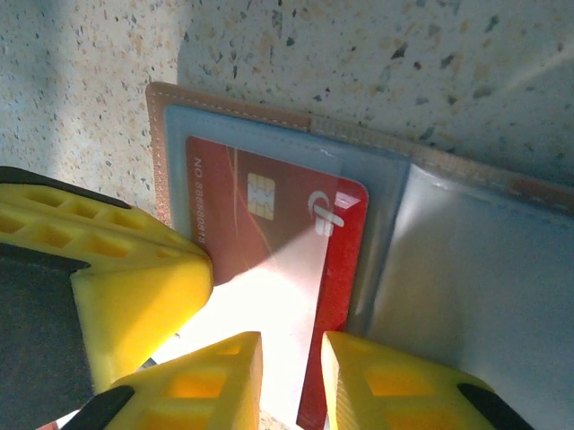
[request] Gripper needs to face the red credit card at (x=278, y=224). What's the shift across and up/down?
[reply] Left 0.4 cm / up 3.1 cm.
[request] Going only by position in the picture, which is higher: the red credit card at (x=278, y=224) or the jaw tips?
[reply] The red credit card at (x=278, y=224).
